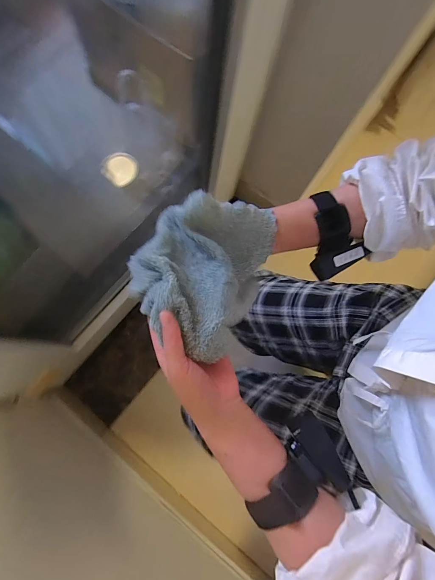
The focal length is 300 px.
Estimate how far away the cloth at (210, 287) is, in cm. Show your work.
Endpoints: (270, 209), (195, 362)
True size ≈ 18.3 cm
Size in pixels = sqrt((270 - 195)^2 + (362 - 209)^2) = 170 px
Depth = focal length * true size / size in pixels = 300 * 18.3 / 170 = 32.3 cm
